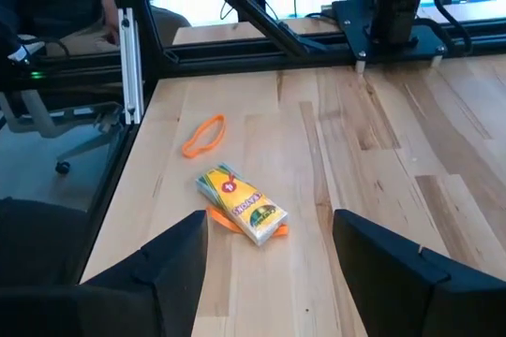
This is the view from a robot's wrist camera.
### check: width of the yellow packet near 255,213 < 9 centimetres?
Yes.

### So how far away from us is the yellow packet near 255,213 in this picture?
The camera is 0.276 metres from the yellow packet near 255,213.

